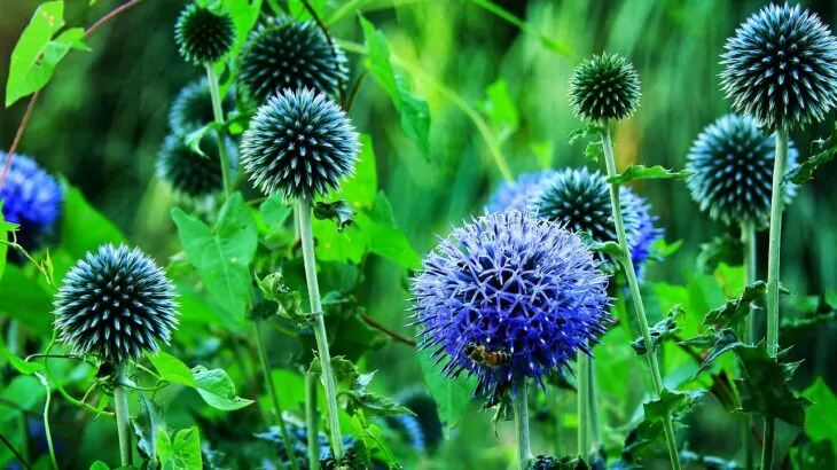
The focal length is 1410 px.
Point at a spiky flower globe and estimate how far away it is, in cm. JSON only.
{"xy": [508, 300], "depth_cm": 34.6}
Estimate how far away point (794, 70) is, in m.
0.37
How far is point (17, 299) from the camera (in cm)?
46.6
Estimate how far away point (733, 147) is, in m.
0.46
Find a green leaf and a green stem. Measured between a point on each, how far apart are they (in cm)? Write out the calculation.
Green leaf: at (397, 88), depth ≈ 42.6 cm
Green stem: at (320, 326), depth ≈ 36.3 cm
Offset in the image plane ≈ 7.0 cm
Depth offset = 42.6 − 36.3 = 6.3 cm
Total distance = √(offset in the image plane² + depth offset²) = √(7.0² + 6.3²) = 9.4 cm
